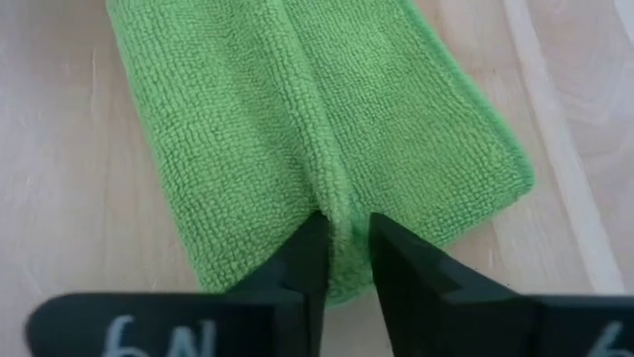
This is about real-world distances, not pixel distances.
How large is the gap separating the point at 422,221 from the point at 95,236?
0.113 metres

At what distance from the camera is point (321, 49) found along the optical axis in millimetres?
134

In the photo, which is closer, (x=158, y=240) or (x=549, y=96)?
(x=158, y=240)

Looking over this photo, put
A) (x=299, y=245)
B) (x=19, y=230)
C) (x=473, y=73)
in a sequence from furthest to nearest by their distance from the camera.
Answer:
(x=473, y=73), (x=19, y=230), (x=299, y=245)

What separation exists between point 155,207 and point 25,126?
5.8 centimetres

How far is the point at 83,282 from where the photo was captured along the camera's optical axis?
0.105 metres

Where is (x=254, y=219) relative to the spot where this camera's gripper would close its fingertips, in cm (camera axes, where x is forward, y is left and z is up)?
(0.0, 3.2, 0.5)

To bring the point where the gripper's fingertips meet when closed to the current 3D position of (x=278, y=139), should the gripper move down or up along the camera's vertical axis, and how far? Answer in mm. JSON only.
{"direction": "up", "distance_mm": 33}

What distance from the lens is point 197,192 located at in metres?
0.107

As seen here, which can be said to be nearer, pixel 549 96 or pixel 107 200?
pixel 107 200

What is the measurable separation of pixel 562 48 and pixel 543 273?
0.353 feet

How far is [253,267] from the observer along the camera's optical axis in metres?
0.105

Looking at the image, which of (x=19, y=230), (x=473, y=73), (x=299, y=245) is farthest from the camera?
(x=473, y=73)

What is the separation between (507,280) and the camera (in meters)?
0.119

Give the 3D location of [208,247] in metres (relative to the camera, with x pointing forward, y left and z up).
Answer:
(0.104, 0.035, -0.022)

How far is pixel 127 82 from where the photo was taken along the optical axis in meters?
0.125

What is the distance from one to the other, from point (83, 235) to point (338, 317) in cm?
9.2

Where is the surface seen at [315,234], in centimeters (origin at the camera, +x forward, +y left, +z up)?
(8.5, 0.0, -1.5)

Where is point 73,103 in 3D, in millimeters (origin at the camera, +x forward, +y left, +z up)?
(121, 92, 29)

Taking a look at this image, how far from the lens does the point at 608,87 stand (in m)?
0.148

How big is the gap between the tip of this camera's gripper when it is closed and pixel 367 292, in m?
0.022

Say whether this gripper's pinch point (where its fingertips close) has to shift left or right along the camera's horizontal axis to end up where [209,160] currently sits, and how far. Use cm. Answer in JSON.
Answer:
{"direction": "left", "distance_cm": 4.8}

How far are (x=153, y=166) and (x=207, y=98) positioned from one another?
0.104 ft

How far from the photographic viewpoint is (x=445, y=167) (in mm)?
117

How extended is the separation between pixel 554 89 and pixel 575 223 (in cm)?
6.1

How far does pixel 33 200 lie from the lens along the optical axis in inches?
4.33

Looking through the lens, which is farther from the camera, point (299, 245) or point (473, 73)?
point (473, 73)
